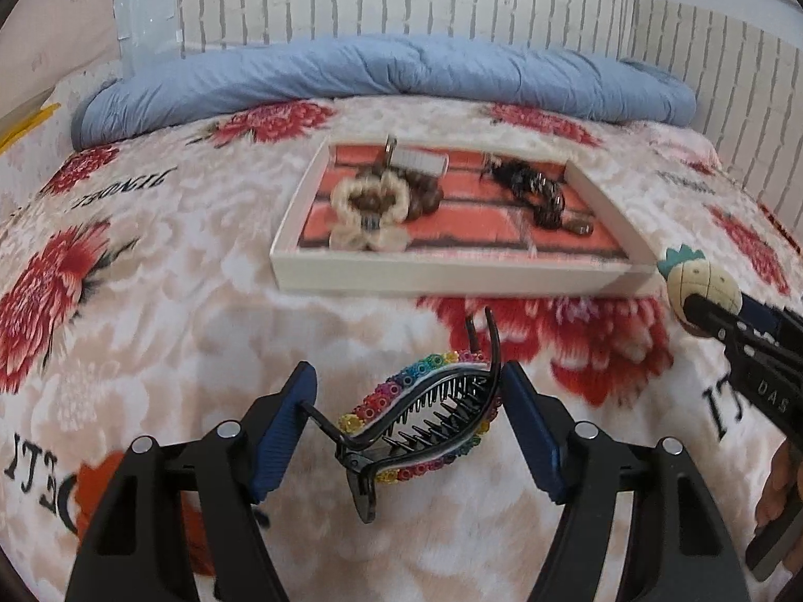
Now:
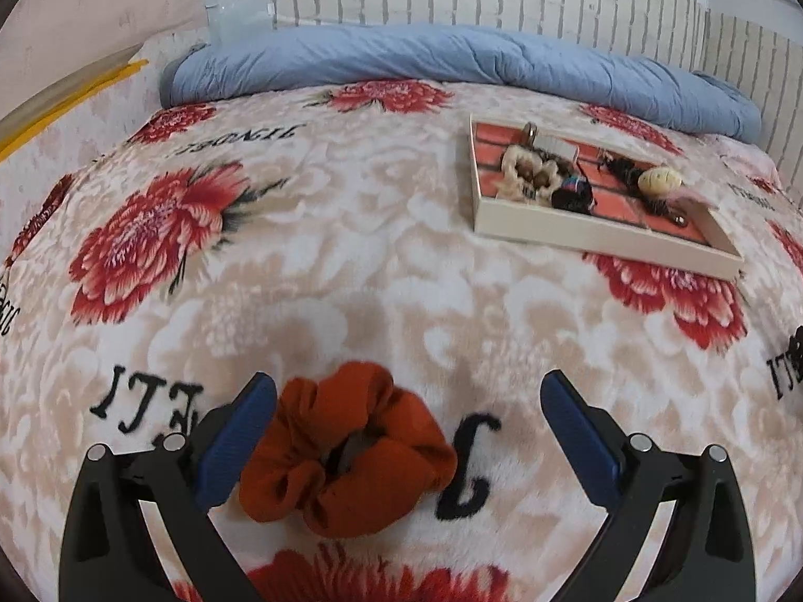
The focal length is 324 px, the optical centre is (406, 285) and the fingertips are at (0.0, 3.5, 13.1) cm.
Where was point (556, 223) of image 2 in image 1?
[371, 268]
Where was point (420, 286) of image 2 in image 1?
[205, 363]
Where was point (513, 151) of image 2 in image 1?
[343, 184]
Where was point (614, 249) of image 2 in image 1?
[463, 288]
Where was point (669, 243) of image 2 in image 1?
[543, 269]
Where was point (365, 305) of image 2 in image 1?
[161, 384]
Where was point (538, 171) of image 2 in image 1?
[385, 196]
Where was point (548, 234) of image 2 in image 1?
[369, 281]
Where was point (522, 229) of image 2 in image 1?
[334, 280]
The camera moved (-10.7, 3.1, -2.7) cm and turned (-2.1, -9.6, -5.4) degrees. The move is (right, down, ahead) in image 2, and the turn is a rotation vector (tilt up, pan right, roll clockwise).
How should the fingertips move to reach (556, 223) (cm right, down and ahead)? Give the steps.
Match in image 1: (371, 268)
Lens distortion: too large to triangulate
Depth: about 23.4 cm
Right of the camera: about 11.9 cm
Down from the camera: about -4.9 cm
From the fingertips = (right, down, depth) - fingertips = (11.9, -4.9, 23.4) - (0.0, 3.5, 13.1) = (11.9, -8.4, 10.3) cm
If I closed now, would that point be between the fingertips? no
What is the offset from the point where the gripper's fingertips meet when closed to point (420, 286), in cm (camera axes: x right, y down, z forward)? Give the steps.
Match in image 1: (205, 363)
Lens distortion: too large to triangulate
Depth: about 22.0 cm
Right of the camera = (x - centre x) * depth / focal length = (420 - 406) * 22.0 / 324 = 1.0 cm
Down from the camera = (y - centre y) * depth / focal length = (286 - 285) * 22.0 / 324 = 0.1 cm
From the fingertips = (right, down, depth) - fingertips = (1.0, 0.1, 22.0) - (0.0, 3.5, 13.1) = (1.0, -3.4, 8.9) cm
If I closed now, would that point be between the fingertips? no
